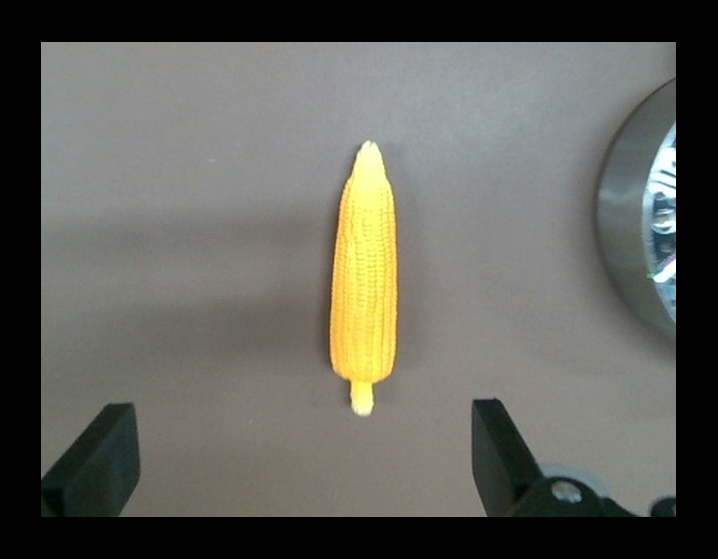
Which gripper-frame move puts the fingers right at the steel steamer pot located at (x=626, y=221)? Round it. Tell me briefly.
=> Estimate: 21 cm right, 2 cm up and 23 cm forward.
